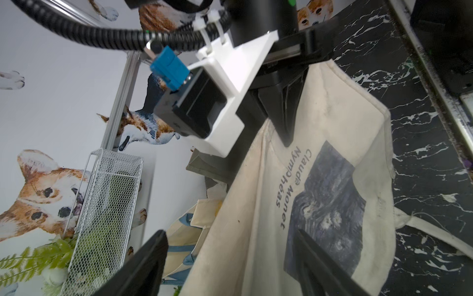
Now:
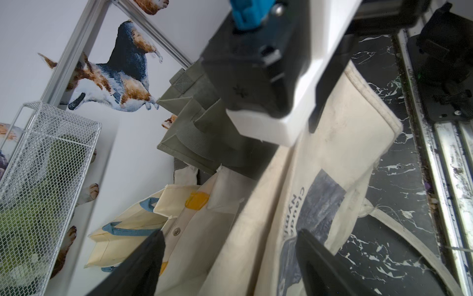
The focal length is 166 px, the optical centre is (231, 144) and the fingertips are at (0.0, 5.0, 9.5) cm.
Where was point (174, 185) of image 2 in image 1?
[205, 200]
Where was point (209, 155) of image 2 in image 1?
[229, 169]
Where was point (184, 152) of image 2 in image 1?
[209, 169]
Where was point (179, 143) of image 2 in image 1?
[203, 162]
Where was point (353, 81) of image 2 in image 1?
[338, 74]
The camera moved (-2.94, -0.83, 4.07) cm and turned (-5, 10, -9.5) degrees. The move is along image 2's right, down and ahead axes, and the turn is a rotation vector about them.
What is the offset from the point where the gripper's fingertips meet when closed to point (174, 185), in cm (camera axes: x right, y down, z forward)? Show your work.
Same point in image 1: (205, 200)
Lens distortion: small
With the camera's turn undone = (205, 200) rotated by (5, -10, 9.5) degrees = (167, 179)
Parallax in x = 167 - 174 = -7 px, too small to triangulate
Depth: about 33.7 cm
Right of the camera: about -11.6 cm
Down from the camera: about 7.9 cm
Offset = (right, down, depth) - fingertips = (-11.6, 7.9, 33.7) - (0.0, 5.0, 9.5) = (-11.6, 2.9, 24.2) cm
If I closed now, would that point be between the fingertips? no
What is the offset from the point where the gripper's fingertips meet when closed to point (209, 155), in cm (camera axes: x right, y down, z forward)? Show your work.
Same point in image 1: (229, 169)
Lens distortion: small
With the camera's turn undone = (229, 169) rotated by (5, -10, 9.5) degrees = (197, 152)
Parallax in x = 197 - 209 = -12 px
Pixels from centre = 197 - 231 = -34 px
Depth = (focal length * move right - pixels from centre * move ahead) / parallax = (166 * (-2.94) - (-34) * 4.07) / (-12) = (-488.04 - (-138.38)) / (-12) = -349.66 / (-12) = 29.1 cm
Right of the camera = (x - centre x) * depth / focal length = (209 - 231) * 29.1 / 166 = -3.9 cm
Down from the camera = (y - centre y) * depth / focal length = (155 - 144) * 29.1 / 166 = 1.9 cm
Offset = (right, down, depth) - fingertips = (-3.9, 1.9, 29.1) - (0.0, 5.0, 9.5) = (-3.9, -3.1, 19.6) cm
If I closed now, would that point be between the fingertips? no
